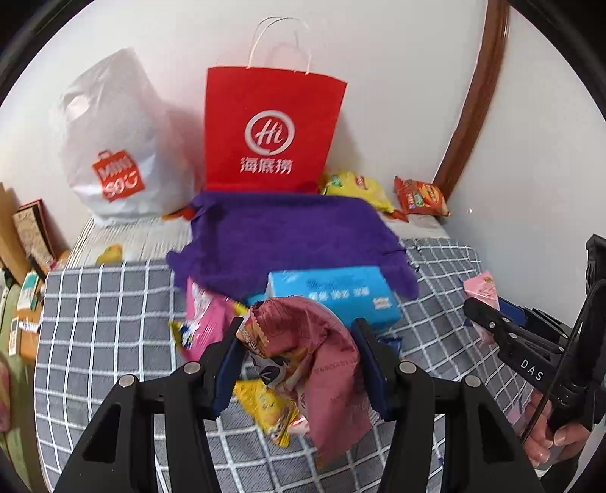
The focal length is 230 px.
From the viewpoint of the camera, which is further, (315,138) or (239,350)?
(315,138)

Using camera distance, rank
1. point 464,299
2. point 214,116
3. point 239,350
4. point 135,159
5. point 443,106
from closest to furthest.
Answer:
point 239,350 < point 135,159 < point 214,116 < point 464,299 < point 443,106

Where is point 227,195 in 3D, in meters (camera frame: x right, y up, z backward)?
(-0.136, 0.128, -0.412)

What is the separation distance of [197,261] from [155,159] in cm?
18.8

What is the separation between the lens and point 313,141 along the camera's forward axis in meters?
0.377

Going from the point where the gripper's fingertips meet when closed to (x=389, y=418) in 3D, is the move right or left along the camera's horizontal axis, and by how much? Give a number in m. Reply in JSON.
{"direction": "right", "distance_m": 0.030}

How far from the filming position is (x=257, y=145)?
368 mm

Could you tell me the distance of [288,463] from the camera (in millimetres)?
175

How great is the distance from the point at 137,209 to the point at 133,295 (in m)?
0.176

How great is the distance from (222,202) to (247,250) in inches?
4.81

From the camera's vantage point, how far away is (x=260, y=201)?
436 mm

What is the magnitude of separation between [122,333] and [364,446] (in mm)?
330

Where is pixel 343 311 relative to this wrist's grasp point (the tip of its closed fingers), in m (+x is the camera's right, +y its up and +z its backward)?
(0.050, -0.020, -0.126)

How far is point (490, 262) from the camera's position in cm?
51.2

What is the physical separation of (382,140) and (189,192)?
19.22 inches

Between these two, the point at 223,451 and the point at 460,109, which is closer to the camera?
the point at 223,451

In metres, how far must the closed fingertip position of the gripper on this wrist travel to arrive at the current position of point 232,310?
0.130

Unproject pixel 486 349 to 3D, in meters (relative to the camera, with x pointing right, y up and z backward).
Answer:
(0.348, -0.160, -0.305)

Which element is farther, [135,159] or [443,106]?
[443,106]

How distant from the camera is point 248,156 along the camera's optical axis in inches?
14.94

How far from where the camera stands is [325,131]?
36.3cm

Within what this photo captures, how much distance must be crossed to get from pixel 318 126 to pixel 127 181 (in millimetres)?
344

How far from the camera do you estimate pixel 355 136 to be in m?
0.509

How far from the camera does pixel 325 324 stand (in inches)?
3.58

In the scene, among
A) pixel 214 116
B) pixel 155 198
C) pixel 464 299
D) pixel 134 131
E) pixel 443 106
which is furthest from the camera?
pixel 443 106

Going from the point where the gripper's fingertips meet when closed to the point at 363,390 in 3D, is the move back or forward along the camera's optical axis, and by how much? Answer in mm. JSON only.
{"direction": "back", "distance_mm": 46}

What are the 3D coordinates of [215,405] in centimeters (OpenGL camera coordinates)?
(-2.6, -4.5, -6.0)
